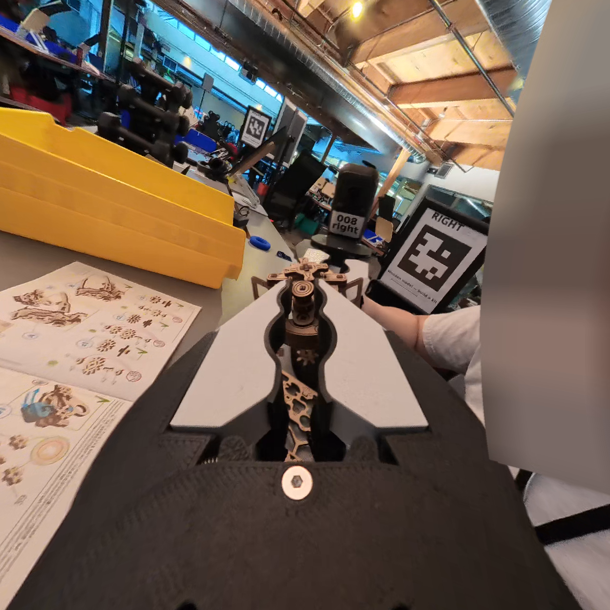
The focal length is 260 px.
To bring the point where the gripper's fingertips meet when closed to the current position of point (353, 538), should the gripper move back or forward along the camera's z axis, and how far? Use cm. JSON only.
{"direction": "back", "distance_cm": 11.0}

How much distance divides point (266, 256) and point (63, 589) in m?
0.62

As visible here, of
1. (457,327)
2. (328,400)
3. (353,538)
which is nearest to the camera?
(353,538)

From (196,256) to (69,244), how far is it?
13.5 cm

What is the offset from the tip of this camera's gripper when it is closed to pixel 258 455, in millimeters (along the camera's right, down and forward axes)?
(-36, 130, 45)

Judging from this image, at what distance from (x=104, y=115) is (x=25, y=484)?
3.126 feet

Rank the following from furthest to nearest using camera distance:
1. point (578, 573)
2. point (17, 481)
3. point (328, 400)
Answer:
point (578, 573) → point (17, 481) → point (328, 400)

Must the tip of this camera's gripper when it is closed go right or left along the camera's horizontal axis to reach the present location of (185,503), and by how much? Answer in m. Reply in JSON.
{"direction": "left", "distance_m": 0.022}

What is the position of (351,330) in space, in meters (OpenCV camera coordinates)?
(0.017, 0.010, 0.095)

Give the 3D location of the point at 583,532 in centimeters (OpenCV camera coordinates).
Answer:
(25.4, 20.8, 23.4)

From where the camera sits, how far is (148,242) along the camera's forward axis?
317 mm

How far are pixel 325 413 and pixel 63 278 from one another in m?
0.32

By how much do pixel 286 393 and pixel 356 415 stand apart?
0.21 m

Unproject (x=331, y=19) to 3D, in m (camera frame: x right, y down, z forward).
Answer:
(0.483, -5.192, 4.660)

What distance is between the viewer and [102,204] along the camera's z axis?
0.914ft

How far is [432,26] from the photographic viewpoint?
3322 mm

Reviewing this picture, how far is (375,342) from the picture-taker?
0.09 metres

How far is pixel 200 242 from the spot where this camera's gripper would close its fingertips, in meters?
0.23

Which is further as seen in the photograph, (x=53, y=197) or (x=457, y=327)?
(x=457, y=327)

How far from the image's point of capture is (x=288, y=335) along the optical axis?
140mm

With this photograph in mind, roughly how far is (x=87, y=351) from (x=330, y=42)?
259.97 inches

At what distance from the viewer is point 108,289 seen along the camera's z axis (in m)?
0.28

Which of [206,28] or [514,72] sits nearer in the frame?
[514,72]

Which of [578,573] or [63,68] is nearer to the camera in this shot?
[578,573]

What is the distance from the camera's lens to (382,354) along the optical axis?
0.09 meters

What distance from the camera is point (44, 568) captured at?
4.3 cm

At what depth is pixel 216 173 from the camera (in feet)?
4.51
